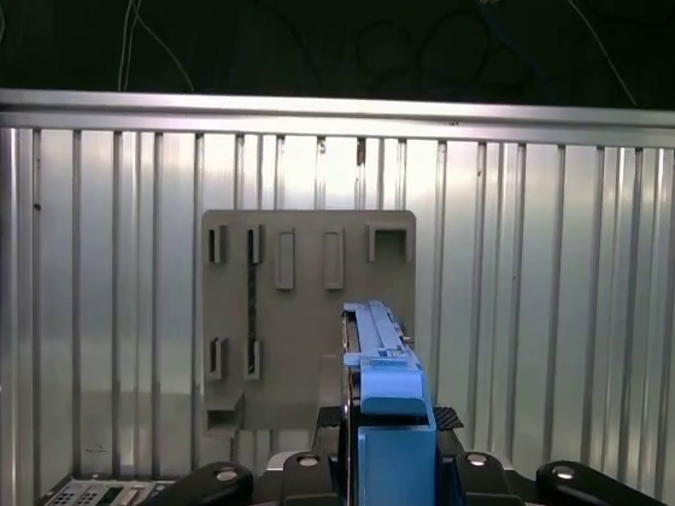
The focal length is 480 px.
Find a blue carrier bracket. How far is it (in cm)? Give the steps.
Pixel: (397, 447)
Endpoints: (362, 416), (432, 409)
Size in pixels = sqrt((432 - 362)^2 + (416 - 409)^2) = 70 px
Physical size: about 1.9 cm
Depth = focal length * physical size / size in pixels = 480 * 1.9 / 70 = 13.0 cm
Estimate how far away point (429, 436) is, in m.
0.125
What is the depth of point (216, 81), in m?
1.302
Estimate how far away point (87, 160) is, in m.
0.467
